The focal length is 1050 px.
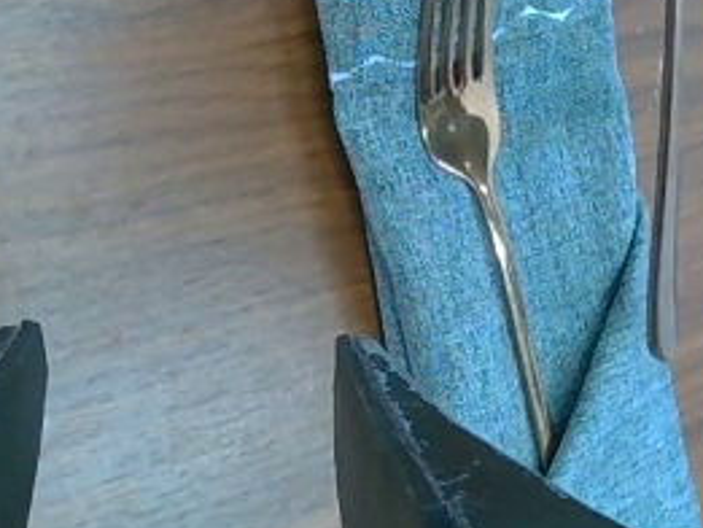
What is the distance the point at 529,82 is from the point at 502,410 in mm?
85

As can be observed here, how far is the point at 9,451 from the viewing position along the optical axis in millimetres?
124

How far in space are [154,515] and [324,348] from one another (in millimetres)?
60

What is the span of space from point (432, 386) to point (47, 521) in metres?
0.099

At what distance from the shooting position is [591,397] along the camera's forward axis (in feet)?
0.946

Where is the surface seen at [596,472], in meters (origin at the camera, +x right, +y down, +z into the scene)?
(0.064, 0.055, 0.291)

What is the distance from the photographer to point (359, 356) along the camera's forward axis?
0.134 meters

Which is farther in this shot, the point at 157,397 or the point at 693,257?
the point at 693,257

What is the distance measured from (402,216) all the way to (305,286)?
0.107ft

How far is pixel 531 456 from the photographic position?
11.27 inches

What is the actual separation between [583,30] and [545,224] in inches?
2.04

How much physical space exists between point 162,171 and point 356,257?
0.195 feet

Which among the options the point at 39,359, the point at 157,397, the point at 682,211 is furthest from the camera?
the point at 682,211

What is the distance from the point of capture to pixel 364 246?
28.2 cm

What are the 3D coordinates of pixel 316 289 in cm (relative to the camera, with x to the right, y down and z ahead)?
(-1.0, 0.6, 27.4)

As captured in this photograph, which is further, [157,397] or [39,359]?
[157,397]

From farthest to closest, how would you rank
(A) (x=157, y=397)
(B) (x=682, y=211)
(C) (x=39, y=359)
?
(B) (x=682, y=211)
(A) (x=157, y=397)
(C) (x=39, y=359)

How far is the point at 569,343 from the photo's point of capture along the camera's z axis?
291 millimetres

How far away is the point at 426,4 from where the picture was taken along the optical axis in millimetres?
244

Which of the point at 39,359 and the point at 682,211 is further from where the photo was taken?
the point at 682,211

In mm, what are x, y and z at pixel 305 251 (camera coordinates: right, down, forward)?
(-12, -3, 272)

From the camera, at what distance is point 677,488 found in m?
0.315

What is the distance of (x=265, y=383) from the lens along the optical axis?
267 mm
